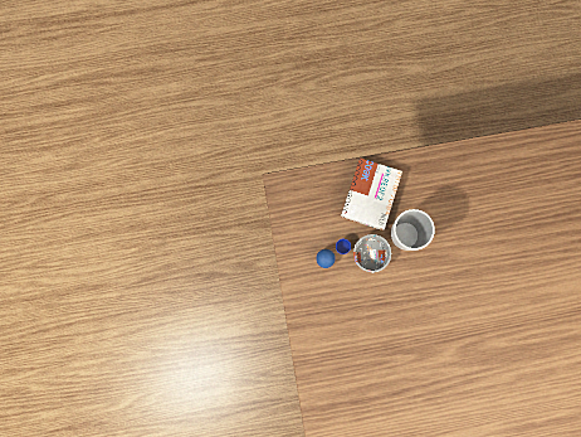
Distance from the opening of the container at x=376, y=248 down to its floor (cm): 4
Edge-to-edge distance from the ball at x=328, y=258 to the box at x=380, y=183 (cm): 8
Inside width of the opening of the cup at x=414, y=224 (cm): 7
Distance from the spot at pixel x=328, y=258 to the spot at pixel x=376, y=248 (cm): 12
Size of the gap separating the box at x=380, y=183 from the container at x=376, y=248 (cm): 2
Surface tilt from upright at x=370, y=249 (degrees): 90
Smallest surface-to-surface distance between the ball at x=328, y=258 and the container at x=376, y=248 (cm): 4
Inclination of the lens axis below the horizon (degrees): 81
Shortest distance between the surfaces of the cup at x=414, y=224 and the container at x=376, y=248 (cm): 1
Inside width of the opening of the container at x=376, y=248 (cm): 8
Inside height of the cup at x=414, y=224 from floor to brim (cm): 12
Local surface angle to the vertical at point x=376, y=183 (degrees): 90
